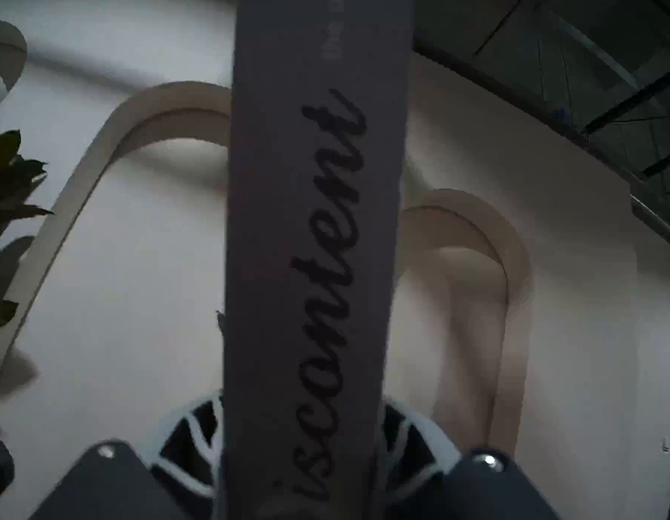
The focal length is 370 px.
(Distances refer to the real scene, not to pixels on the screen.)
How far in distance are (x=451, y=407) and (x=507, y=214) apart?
99.9 centimetres

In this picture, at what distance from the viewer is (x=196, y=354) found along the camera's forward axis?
4.509 feet

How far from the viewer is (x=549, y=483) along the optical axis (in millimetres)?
1467

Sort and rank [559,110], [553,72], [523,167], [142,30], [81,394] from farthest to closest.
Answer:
[553,72]
[559,110]
[523,167]
[142,30]
[81,394]

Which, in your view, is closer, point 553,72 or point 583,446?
point 583,446

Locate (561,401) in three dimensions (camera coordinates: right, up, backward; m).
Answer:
(1.073, -0.649, -1.623)

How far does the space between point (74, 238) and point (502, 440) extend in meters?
2.05

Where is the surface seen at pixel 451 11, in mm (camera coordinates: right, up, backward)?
(1205, 2517, -3547)

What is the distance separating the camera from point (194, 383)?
133.5 cm

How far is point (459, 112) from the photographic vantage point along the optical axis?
2.03 metres

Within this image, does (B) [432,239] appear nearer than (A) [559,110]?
Yes

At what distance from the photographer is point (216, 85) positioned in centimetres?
158.6

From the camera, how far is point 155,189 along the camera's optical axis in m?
1.54

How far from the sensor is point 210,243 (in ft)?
5.04

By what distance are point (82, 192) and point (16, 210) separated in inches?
15.49

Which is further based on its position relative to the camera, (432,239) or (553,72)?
(553,72)

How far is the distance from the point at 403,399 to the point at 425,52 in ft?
6.44

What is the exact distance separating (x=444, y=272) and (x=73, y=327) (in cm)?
170.4

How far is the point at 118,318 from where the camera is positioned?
4.334 feet

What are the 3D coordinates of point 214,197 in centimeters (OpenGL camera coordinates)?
(-54.0, 29.0, -161.3)

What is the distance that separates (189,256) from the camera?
1.49 m

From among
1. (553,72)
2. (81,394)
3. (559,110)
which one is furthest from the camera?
(553,72)

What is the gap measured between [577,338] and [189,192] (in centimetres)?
201.4
